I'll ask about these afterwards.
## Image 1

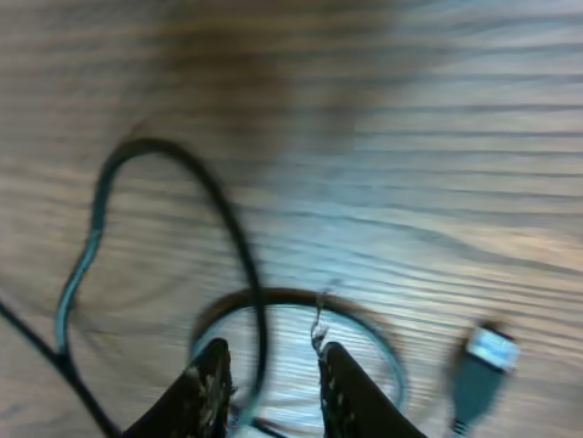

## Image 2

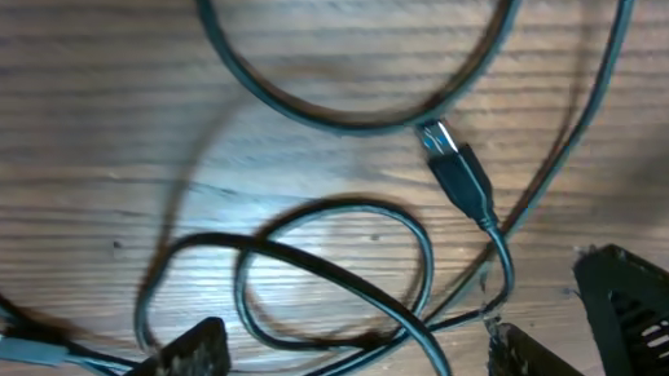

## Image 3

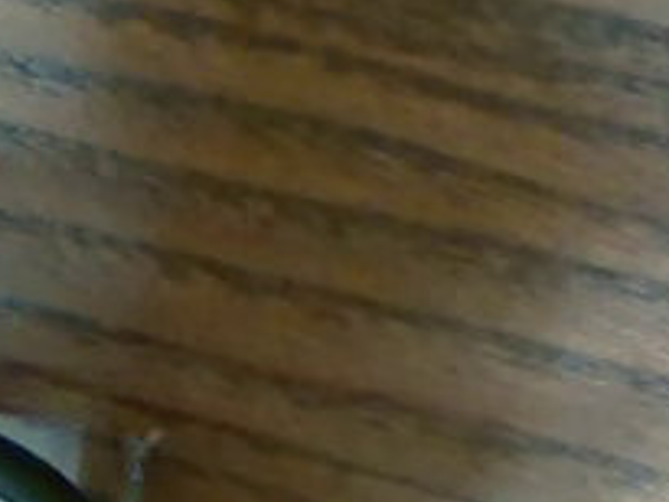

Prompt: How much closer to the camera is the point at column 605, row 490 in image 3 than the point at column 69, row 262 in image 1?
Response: 63 mm.

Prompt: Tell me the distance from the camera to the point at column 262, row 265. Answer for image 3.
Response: 83 mm.

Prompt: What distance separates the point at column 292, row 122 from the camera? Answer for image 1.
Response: 116 mm.

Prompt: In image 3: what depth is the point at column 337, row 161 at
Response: 80 mm.

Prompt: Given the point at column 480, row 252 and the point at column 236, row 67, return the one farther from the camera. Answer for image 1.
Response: The point at column 480, row 252.

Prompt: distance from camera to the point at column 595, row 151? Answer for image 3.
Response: 81 mm.

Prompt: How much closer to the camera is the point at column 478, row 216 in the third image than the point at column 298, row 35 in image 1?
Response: 21 mm.

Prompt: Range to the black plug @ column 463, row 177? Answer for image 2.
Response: 160 mm.

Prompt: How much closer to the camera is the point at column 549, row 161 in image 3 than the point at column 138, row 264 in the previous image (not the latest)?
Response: 84 mm.

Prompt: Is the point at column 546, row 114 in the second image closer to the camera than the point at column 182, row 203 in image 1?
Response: No.

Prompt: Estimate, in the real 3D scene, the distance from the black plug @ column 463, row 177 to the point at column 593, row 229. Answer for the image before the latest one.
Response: 94 mm.

